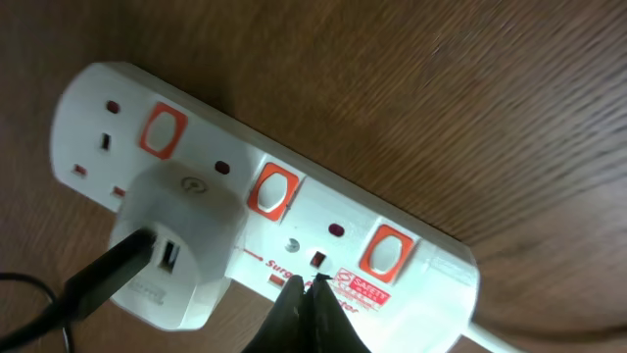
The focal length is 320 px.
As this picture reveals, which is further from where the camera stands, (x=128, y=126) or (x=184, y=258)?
(x=128, y=126)

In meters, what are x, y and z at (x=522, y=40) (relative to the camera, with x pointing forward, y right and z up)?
(0.117, 0.079, 0.050)

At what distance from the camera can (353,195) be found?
0.448ft

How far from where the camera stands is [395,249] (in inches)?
5.18

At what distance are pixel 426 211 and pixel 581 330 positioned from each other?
95mm

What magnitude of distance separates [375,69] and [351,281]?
0.091 m

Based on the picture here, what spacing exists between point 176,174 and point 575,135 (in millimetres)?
154

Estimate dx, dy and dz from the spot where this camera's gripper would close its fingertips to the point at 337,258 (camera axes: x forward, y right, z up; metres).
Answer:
(0.042, 0.012, -0.001)

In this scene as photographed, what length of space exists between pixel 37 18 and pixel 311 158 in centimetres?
15.6

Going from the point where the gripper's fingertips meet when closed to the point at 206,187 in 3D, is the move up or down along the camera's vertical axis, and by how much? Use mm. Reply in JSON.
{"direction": "up", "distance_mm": 30}

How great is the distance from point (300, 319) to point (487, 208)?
0.109 metres

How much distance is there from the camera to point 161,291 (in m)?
0.120

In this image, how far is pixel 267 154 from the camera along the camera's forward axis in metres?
0.133

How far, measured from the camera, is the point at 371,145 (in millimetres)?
143

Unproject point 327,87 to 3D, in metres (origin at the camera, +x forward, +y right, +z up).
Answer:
(0.138, 0.007, 0.038)

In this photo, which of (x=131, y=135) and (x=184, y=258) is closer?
(x=184, y=258)

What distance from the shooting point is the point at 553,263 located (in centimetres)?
14.2

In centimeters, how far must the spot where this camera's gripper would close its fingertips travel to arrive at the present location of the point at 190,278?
4.7

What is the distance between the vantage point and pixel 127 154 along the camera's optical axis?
14.2 centimetres

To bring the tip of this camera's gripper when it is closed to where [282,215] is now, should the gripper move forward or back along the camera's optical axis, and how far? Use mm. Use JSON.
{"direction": "forward", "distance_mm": 40}

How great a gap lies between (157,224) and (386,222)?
0.087 metres

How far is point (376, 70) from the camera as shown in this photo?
13.1 cm

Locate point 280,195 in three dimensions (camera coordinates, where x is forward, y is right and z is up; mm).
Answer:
(133, -13, -8)

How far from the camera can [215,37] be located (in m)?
0.142
